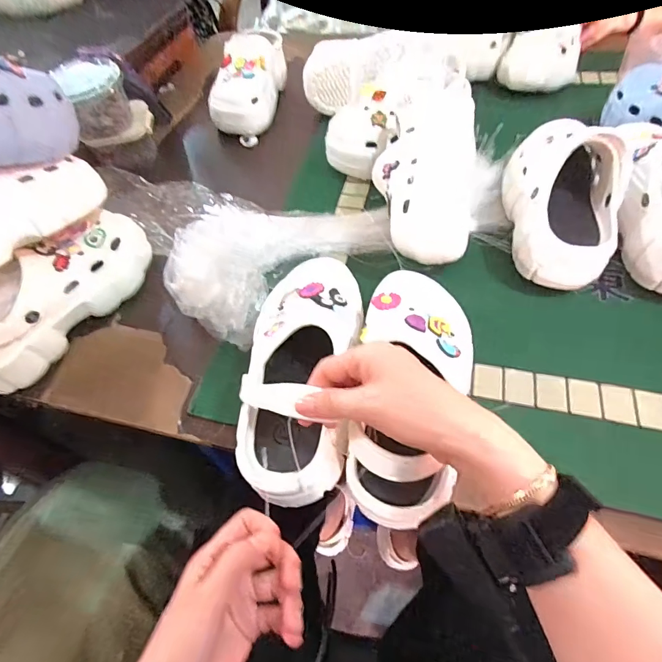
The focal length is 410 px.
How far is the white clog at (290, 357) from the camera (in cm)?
38.8
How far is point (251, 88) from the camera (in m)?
0.706
